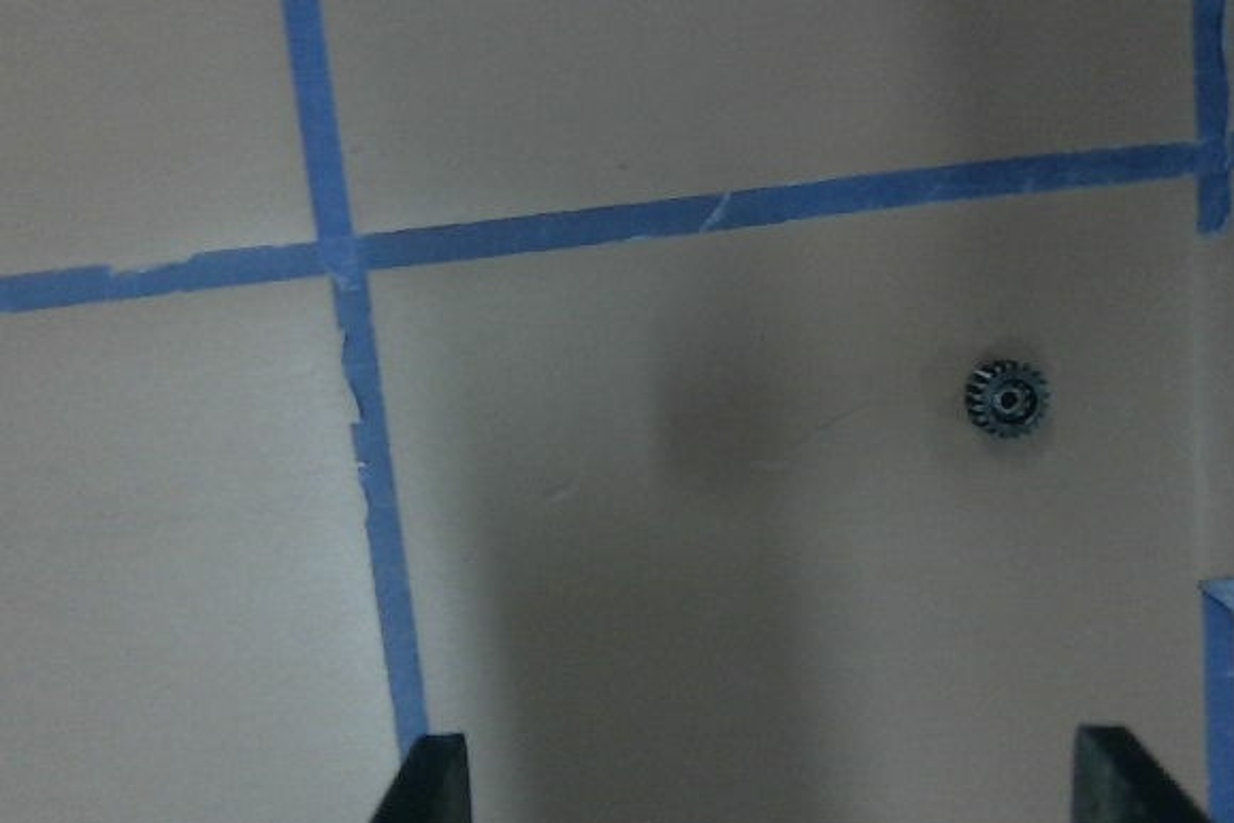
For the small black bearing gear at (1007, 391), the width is 2.3 centimeters.
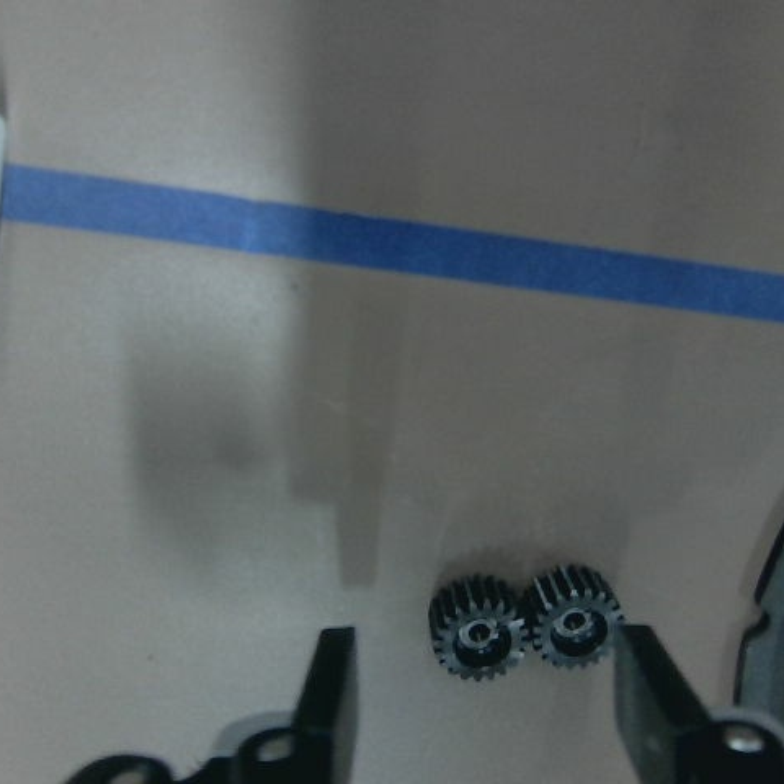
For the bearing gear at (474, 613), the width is 2.1 centimeters.
